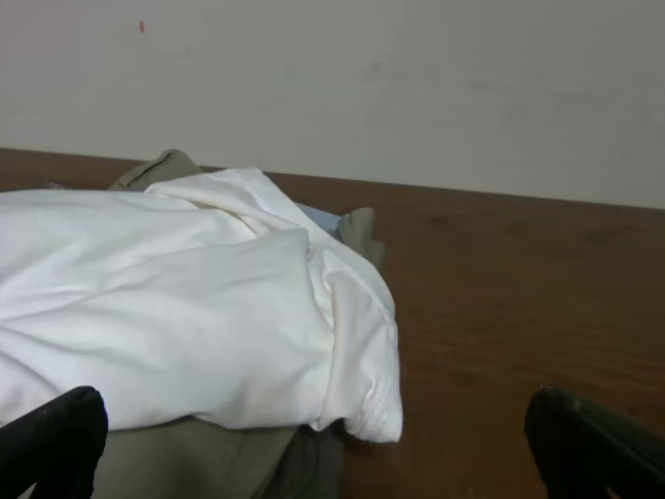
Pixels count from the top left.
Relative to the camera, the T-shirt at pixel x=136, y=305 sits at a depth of 20.7cm.
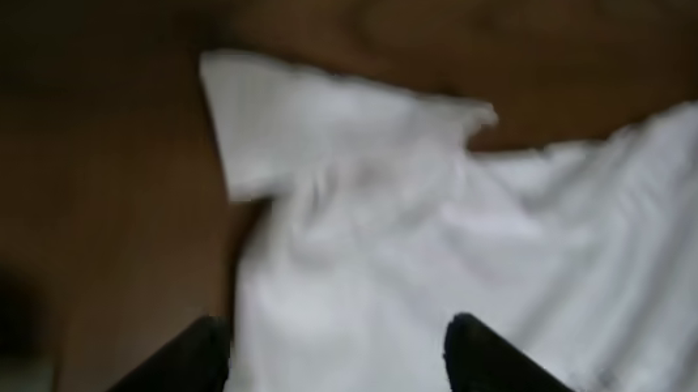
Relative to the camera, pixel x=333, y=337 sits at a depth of 23.9cm.
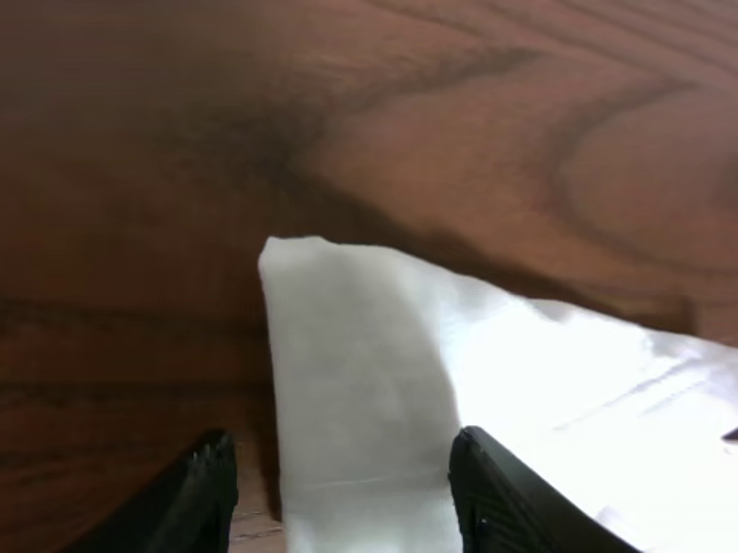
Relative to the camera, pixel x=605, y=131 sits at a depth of 17.7cm.
